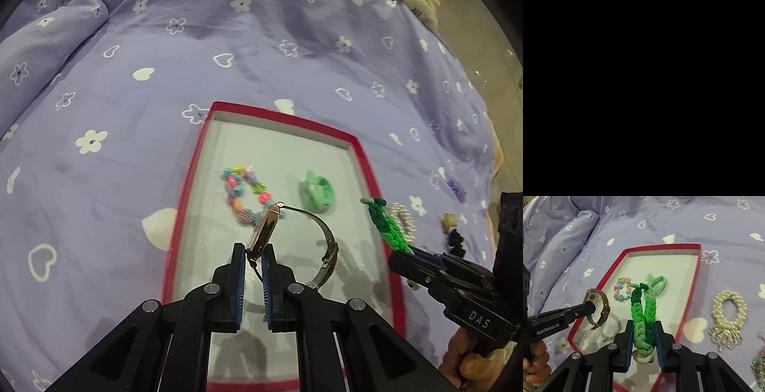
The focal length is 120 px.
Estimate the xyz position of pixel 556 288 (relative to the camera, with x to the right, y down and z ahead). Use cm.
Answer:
(-39.8, -2.4, 44.5)

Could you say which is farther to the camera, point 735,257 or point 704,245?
point 704,245

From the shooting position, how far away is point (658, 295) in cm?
21.7

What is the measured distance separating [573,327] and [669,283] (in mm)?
227

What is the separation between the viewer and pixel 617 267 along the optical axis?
31.2cm

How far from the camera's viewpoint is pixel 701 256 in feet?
0.738

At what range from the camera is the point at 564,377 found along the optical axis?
4.6cm

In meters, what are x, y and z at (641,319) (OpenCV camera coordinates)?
(-0.003, 0.026, 0.121)

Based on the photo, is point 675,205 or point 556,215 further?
point 556,215

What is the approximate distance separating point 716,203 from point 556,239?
0.736 meters

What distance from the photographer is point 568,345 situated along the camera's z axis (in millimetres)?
226

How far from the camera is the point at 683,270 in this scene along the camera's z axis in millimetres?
226

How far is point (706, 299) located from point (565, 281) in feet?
1.687

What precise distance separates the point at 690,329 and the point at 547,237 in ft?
2.809

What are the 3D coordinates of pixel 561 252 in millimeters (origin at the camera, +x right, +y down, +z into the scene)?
(-414, -209, 474)

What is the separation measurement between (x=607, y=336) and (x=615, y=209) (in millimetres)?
543

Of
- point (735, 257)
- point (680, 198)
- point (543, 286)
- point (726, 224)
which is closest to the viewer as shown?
point (735, 257)

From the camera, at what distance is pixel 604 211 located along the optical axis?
20.08 inches

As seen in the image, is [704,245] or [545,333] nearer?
[545,333]

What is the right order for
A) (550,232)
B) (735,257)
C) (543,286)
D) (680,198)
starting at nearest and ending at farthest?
(735,257)
(680,198)
(543,286)
(550,232)

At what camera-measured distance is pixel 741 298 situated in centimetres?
13.3

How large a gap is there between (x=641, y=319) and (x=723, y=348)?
114 millimetres

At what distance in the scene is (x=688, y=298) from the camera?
156 millimetres
